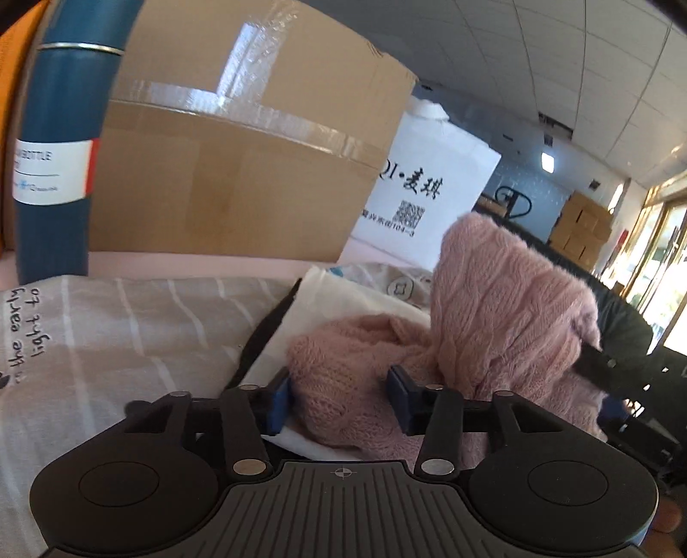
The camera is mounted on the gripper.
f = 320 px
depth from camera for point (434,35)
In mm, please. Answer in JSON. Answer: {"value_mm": 2586}
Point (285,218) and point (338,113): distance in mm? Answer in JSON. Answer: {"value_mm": 125}
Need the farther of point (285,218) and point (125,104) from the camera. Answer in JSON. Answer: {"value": "point (285,218)"}
